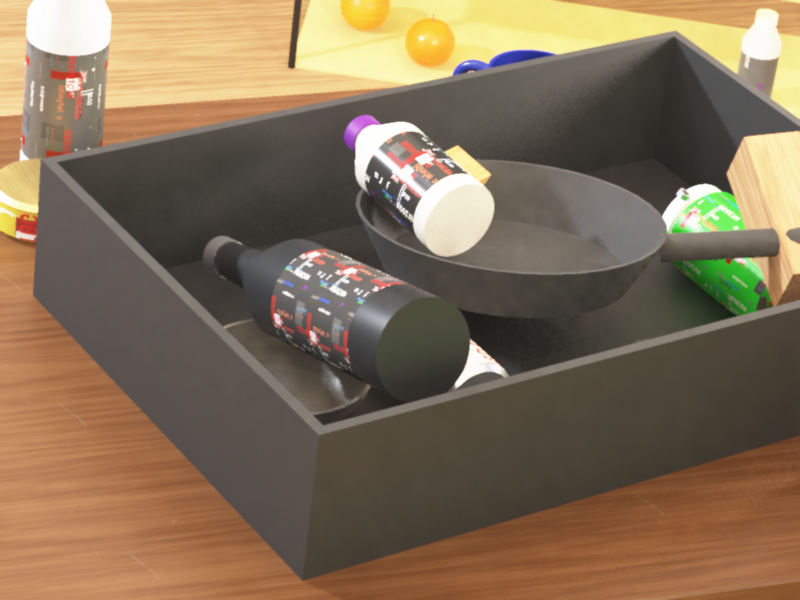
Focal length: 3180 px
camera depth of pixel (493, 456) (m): 2.21
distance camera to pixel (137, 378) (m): 2.32
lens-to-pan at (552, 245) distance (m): 2.50
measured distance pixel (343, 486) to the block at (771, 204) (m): 0.47
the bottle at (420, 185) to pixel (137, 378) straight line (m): 0.26
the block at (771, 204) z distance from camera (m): 2.42
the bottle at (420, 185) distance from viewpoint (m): 2.39
